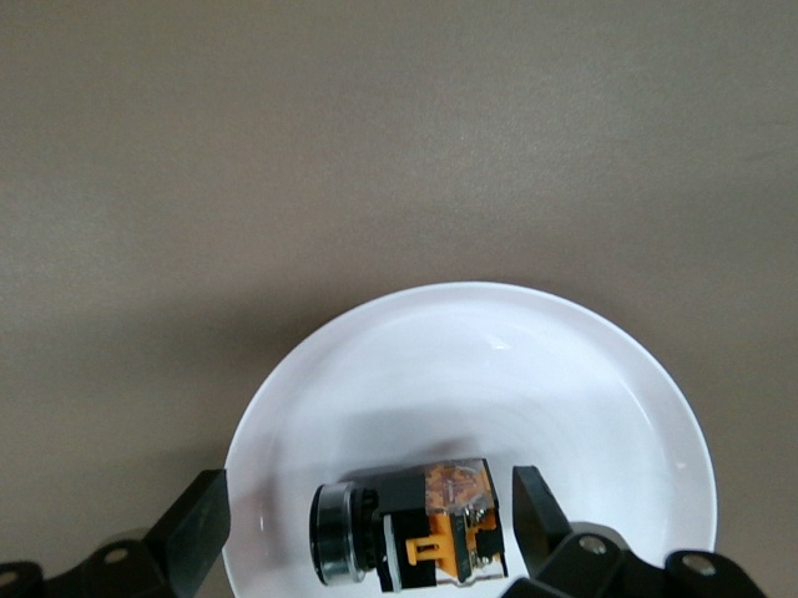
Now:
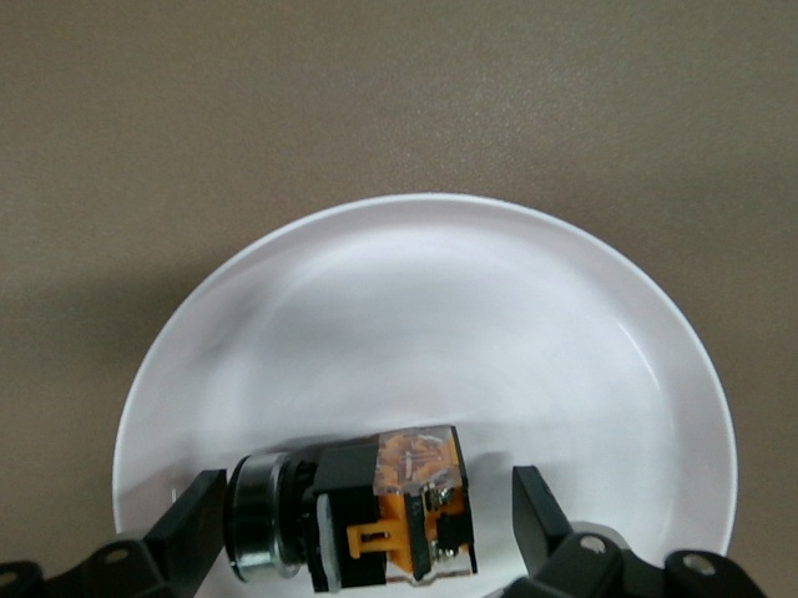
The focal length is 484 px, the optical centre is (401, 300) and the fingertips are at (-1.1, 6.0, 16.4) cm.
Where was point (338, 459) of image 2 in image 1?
[395, 486]
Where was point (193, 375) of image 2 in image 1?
[279, 420]
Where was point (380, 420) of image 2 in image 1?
[426, 453]
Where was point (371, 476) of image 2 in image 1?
[422, 500]
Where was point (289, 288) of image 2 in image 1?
[352, 351]
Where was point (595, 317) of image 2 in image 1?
[593, 365]
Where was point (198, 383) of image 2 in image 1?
[283, 426]
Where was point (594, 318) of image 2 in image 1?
[592, 366]
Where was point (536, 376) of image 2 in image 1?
[548, 414]
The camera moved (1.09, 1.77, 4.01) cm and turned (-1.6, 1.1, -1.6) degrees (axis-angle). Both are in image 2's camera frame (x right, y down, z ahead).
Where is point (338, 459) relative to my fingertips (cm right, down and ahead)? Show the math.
Same point in image 1: (395, 486)
Lens distortion: small
Without the rotation = (395, 486) rotated by (1.6, -1.1, 1.6) degrees = (381, 470)
Shift in x = 381 − 338 = 43 px
Pixels from centre = 381 − 401 = -20 px
Depth = (focal length × move right − pixels from centre × move ahead) ÷ shift = (484 × 1.09 − (-20) × 4.01) ÷ 43 = (527.56 − (-80.2)) ÷ 43 = 607.76 ÷ 43 = 14.1 cm
Right of the camera = (x − centre x) × depth ÷ focal length = (338 − 401) × 14.1 ÷ 484 = -1.8 cm
Down from the camera = (y − centre y) × depth ÷ focal length = (459 − 300) × 14.1 ÷ 484 = 4.6 cm
Offset = (right, down, depth) − fingertips = (-1.8, 4.6, 14.1) − (-1.1, 6.0, 16.4) = (-0.7, -1.4, -2.3) cm
If I closed now, would that point be between the fingertips? maybe
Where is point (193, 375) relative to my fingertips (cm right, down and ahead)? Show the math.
Same point in image 1: (279, 420)
Lens distortion: small
Without the rotation = (279, 420) rotated by (1.6, -1.1, 1.6) degrees = (267, 403)
Shift in x = 267 − 193 = 74 px
Pixels from centre = 267 − 401 = -134 px
Depth = (focal length × move right − pixels from centre × move ahead) ÷ shift = (484 × 1.09 − (-134) × 4.01) ÷ 74 = (527.56 − (-537.34)) ÷ 74 = 1064.9 ÷ 74 = 14.4 cm
Right of the camera = (x − centre x) × depth ÷ focal length = (193 − 401) × 14.4 ÷ 484 = -6.2 cm
Down from the camera = (y − centre y) × depth ÷ focal length = (375 − 300) × 14.4 ÷ 484 = 2.2 cm
Offset = (right, down, depth) − fingertips = (-6.2, 2.2, 14.4) − (-1.1, 6.0, 16.4) = (-5.1, -3.8, -2.0) cm
If I closed now, would that point be between the fingertips? no
